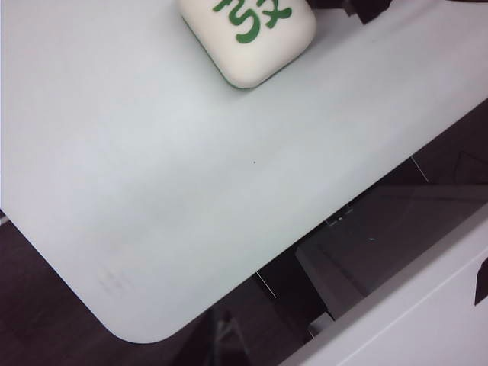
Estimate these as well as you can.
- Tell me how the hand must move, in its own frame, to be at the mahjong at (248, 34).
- 5 mm right, 49 mm up and 235 mm forward to get there.
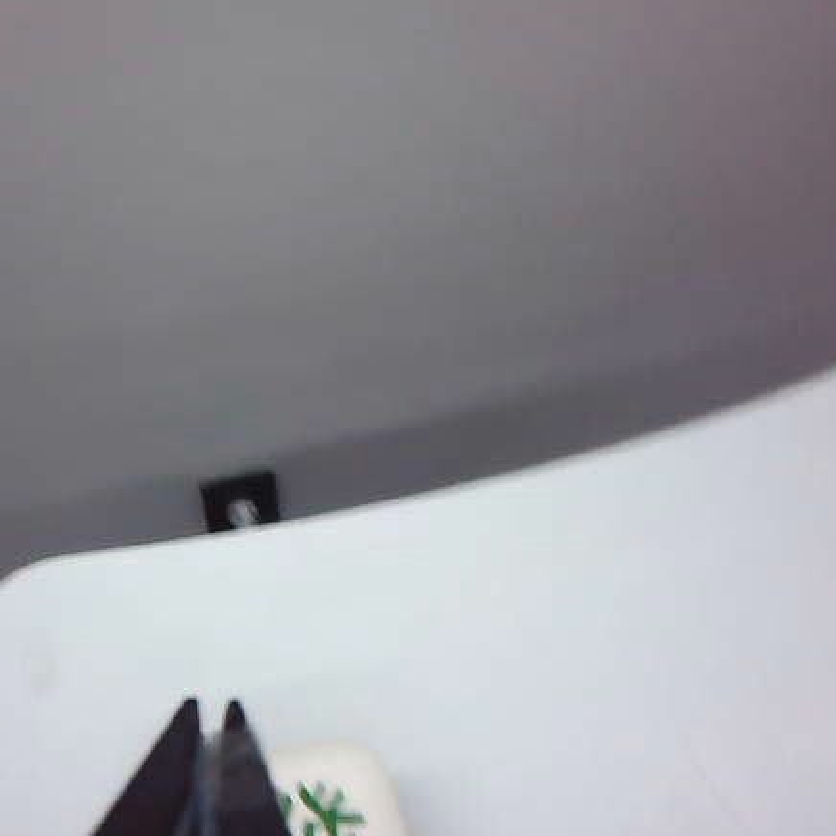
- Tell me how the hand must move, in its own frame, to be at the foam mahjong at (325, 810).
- 21 mm right, 243 mm down and 162 mm forward to get there.
